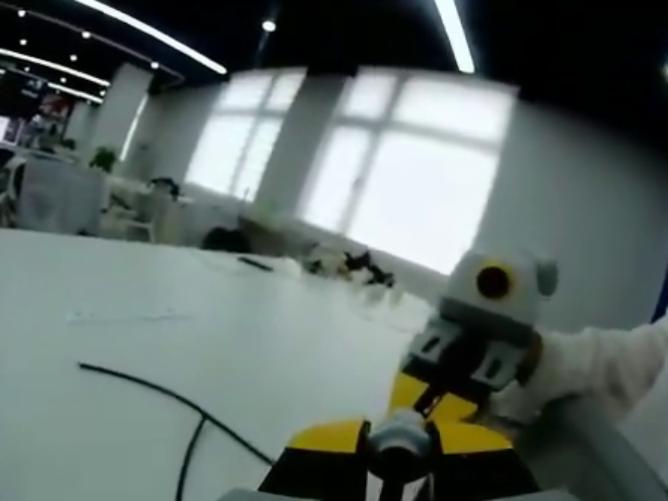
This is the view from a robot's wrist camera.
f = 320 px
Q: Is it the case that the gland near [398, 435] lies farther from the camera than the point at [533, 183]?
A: No.
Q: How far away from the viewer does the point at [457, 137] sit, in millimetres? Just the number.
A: 2430
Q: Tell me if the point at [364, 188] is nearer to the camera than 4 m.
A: Yes.
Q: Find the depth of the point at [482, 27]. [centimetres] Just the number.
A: 191.9
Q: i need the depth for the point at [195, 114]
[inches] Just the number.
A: 169.5
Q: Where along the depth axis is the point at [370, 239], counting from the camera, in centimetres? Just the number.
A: 276.5
